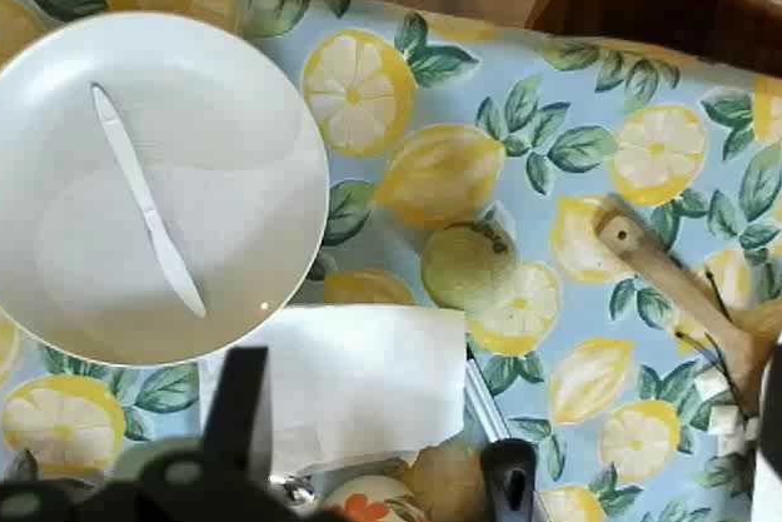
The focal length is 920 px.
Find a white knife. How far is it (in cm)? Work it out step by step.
Pixel: (169, 255)
Edge pixels: (91, 84), (195, 314)
Size in the image = sqrt((195 - 91)**2 + (314 - 84)**2) = 252 px
Real size ~ 15.8 cm
Depth = focal length * real size / size in the image = 920 * 15.8 / 252 = 57.7 cm
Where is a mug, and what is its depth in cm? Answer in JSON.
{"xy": [374, 502], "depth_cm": 64.9}
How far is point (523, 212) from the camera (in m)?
0.640
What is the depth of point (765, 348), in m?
0.737
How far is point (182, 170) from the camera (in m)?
0.565
